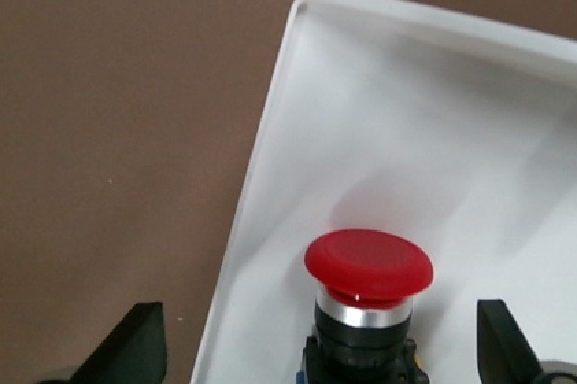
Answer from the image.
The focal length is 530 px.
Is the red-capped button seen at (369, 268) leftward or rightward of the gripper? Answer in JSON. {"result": "right"}
